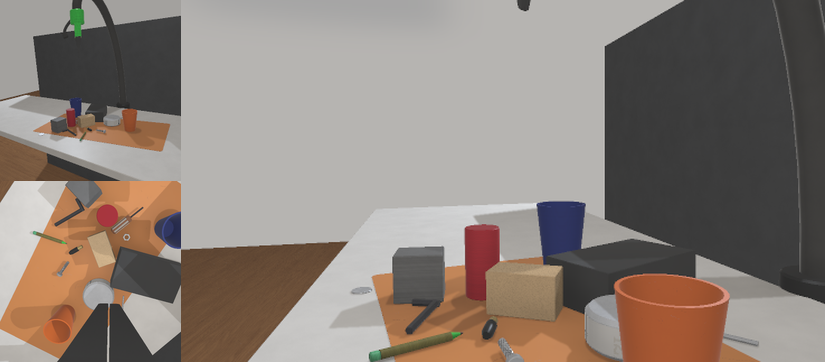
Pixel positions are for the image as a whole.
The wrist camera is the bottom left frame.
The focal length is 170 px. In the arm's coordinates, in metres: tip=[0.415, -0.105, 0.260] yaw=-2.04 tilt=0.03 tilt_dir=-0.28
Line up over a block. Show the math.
Block: at (84, 188)
Where the gripper would land: (110, 241)
Error right in the image ≈ -0.058 m
Error up in the image ≈ 0.119 m
Image right, in the arm's axes = (cos(yaw), sin(yaw)) = (cos(-2.04), sin(-2.04)) = (-0.452, -0.892)
Image up, in the arm's axes = (-sin(yaw), cos(yaw)) = (0.892, -0.452)
Move = error right · image right + error up · image up = -0.058 · (-0.452, -0.892) + 0.119 · (0.892, -0.452) = (0.132, -0.002) m
New position = tip + move = (0.415, -0.105) + (0.132, -0.002) = (0.547, -0.107) m
Distance to move = √(0.132² + (-0.002)²) = 0.132 m
Lined up before moving (within 0.02 m)? 0.132 ≥ 0.02, so no
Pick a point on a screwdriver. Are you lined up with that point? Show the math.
Screwdriver: at (123, 223)
Where the gripper would land: (110, 241)
Error right in the image ≈ 0.029 m
Error up in the image ≈ 0.047 m
Image right, in the arm's axes = (cos(yaw), sin(yaw)) = (cos(-2.04), sin(-2.04)) = (-0.452, -0.892)
Image up, in the arm's axes = (-sin(yaw), cos(yaw)) = (0.892, -0.452)
Move = error right · image right + error up · image up = 0.029 · (-0.452, -0.892) + 0.047 · (0.892, -0.452) = (0.029, -0.047) m
New position = tip + move = (0.415, -0.105) + (0.029, -0.047) = (0.444, -0.152) m
Distance to move = √(0.029² + (-0.047)²) = 0.055 m
Lined up (within 0.02 m)? 0.055 ≥ 0.02, so no
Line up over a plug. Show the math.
Plug: at (75, 249)
Where the gripper would land: (110, 241)
Error right in the image ≈ -0.091 m
Error up in the image ≈ -0.022 m
Image right, in the arm's axes = (cos(yaw), sin(yaw)) = (cos(-2.04), sin(-2.04)) = (-0.452, -0.892)
Image up, in the arm's axes = (-sin(yaw), cos(yaw)) = (0.892, -0.452)
Move = error right · image right + error up · image up = -0.091 · (-0.452, -0.892) + (-0.022) · (0.892, -0.452) = (0.022, 0.091) m
New position = tip + move = (0.415, -0.105) + (0.022, 0.091) = (0.437, -0.014) m
Distance to move = √(0.022² + 0.091²) = 0.094 m
Lined up before moving (within 0.02 m)? 0.094 ≥ 0.02, so no
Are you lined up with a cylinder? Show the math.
Cylinder: at (107, 215)
Where the gripper would land: (110, 241)
Error right in the image ≈ -0.008 m
Error up in the image ≈ 0.063 m
Image right, in the arm's axes = (cos(yaw), sin(yaw)) = (cos(-2.04), sin(-2.04)) = (-0.452, -0.892)
Image up, in the arm's axes = (-sin(yaw), cos(yaw)) = (0.892, -0.452)
Move = error right · image right + error up · image up = -0.008 · (-0.452, -0.892) + 0.063 · (0.892, -0.452) = (0.060, -0.021) m
New position = tip + move = (0.415, -0.105) + (0.060, -0.021) = (0.475, -0.126) m
Distance to move = √(0.060² + (-0.021)²) = 0.064 m
Lined up (within 0.02 m)? 0.064 ≥ 0.02, so no
